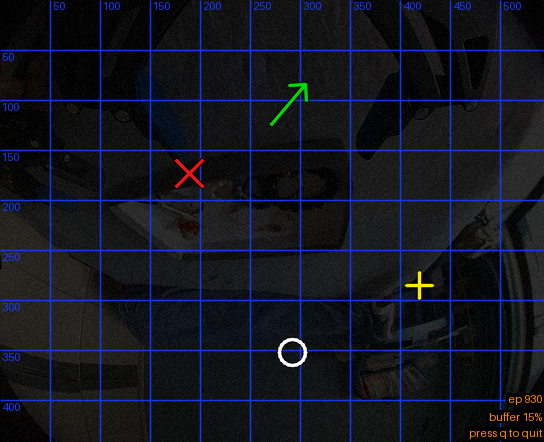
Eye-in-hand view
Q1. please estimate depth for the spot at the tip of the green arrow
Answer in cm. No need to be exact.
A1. 13 centimeters.

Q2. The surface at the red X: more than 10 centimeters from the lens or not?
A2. Yes.

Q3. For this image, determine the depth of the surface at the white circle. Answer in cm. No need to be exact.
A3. 102 centimeters.

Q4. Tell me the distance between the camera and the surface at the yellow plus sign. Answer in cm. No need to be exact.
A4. 145 centimeters.

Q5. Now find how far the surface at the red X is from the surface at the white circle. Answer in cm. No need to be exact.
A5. 118 centimeters.

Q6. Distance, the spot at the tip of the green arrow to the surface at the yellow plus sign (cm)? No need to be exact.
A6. 197 centimeters.

